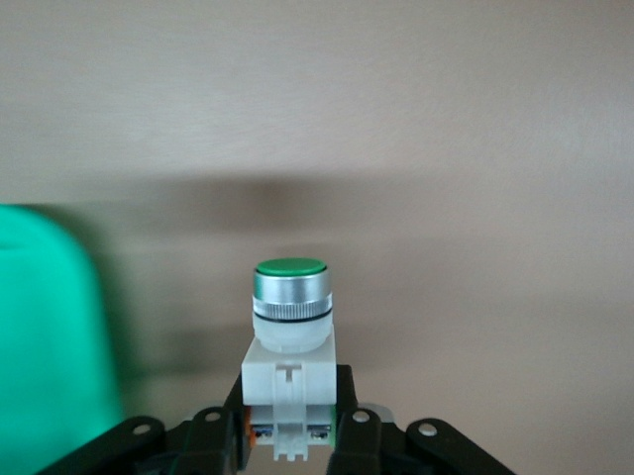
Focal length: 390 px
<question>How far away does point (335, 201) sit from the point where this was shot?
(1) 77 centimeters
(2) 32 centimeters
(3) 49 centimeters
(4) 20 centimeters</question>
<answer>4</answer>
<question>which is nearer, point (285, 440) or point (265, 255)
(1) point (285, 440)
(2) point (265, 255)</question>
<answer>1</answer>
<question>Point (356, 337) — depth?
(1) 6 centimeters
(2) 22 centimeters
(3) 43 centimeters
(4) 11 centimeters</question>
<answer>2</answer>
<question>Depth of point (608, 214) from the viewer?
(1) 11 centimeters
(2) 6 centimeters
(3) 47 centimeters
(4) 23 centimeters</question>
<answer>4</answer>
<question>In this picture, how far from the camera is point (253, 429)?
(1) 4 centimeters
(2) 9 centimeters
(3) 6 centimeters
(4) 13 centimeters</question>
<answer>4</answer>
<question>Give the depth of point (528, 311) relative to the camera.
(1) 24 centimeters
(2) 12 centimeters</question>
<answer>1</answer>
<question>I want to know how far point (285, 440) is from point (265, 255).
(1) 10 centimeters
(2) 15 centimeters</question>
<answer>1</answer>
